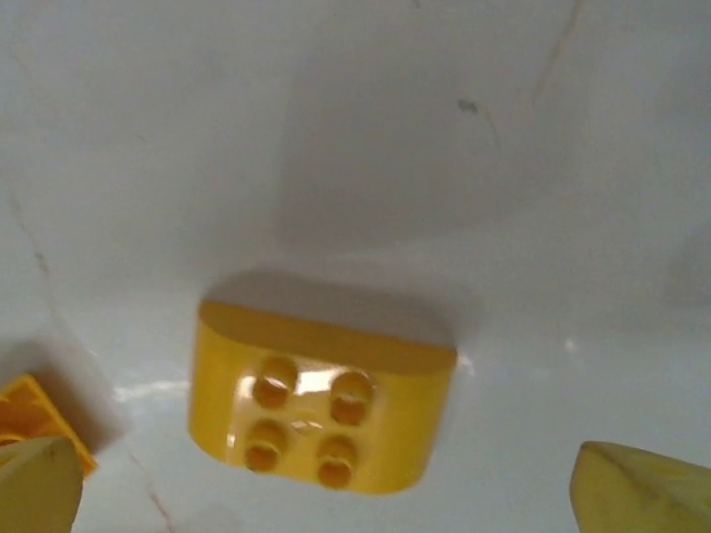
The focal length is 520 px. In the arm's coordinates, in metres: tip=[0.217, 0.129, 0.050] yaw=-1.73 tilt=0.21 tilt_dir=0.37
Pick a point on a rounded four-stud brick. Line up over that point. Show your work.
Rounded four-stud brick: at (323, 399)
Where the gripper would land: (336, 413)
Offset right in the image ~ -0.002 m
Offset up in the image ~ 0.003 m
Image right, in the arm's axes = (cos(yaw), sin(yaw)) = (cos(-1.73), sin(-1.73)) = (-0.159, -0.987)
Image up, in the arm's axes = (-sin(yaw), cos(yaw)) = (0.987, -0.159)
Move = offset right * image right + offset up * image up = -0.002 * (-0.159, -0.987) + 0.003 * (0.987, -0.159) = (0.003, 0.001) m
Target = tip + move = (0.217, 0.129) + (0.003, 0.001) = (0.220, 0.130) m
Distance to move = sqrt(0.003**2 + 0.001**2) = 0.003 m
Lined up before moving (within 0.02 m)? 0.003 < 0.02, so yes
